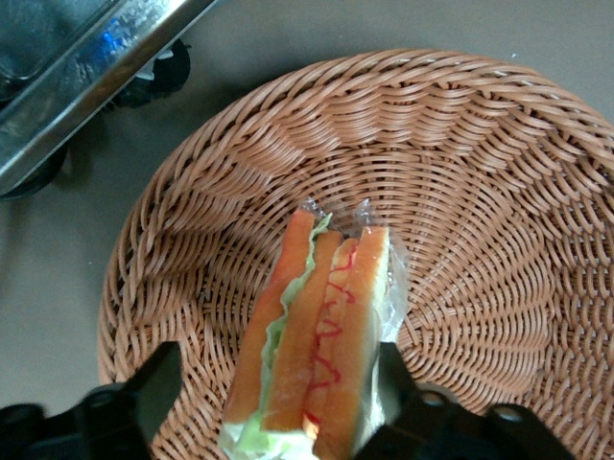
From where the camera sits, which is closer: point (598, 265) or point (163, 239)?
point (163, 239)

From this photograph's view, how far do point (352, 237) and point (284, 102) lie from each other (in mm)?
84

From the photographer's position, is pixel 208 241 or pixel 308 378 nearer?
pixel 308 378

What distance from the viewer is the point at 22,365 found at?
0.765ft

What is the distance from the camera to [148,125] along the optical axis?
0.209 m

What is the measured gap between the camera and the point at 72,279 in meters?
0.224

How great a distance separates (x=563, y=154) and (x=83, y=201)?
0.257 m

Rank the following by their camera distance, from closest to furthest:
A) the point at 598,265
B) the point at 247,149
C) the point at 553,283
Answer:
the point at 247,149 < the point at 598,265 < the point at 553,283

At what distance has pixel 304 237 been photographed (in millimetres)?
179

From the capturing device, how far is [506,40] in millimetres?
210

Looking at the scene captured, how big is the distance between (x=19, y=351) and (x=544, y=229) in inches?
12.87

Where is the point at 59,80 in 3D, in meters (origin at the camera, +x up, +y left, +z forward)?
(0.053, 0.087, 0.128)

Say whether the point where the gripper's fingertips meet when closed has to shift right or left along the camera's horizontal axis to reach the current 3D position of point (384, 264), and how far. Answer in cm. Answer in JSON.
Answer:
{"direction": "right", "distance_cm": 4.6}

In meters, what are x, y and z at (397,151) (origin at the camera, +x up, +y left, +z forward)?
(0.046, -0.049, 0.206)

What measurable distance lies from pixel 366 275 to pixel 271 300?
0.135 feet

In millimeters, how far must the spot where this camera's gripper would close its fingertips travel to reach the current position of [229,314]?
64

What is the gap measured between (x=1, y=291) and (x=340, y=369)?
0.727 feet

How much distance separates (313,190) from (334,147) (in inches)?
1.02

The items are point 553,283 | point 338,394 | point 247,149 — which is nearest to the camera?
point 338,394

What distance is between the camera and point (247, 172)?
188 mm

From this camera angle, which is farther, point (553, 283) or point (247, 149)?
point (553, 283)

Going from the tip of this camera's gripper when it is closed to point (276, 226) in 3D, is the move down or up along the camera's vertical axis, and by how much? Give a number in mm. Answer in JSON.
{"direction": "up", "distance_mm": 57}

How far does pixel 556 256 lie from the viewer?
0.718 feet

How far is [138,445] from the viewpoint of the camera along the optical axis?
0.084 meters

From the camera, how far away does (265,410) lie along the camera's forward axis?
4.37 inches

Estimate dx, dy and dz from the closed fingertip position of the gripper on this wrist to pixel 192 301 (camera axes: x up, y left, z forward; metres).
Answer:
(0.014, 0.055, 0.050)

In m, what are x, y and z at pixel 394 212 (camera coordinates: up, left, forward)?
(0.013, -0.047, 0.207)
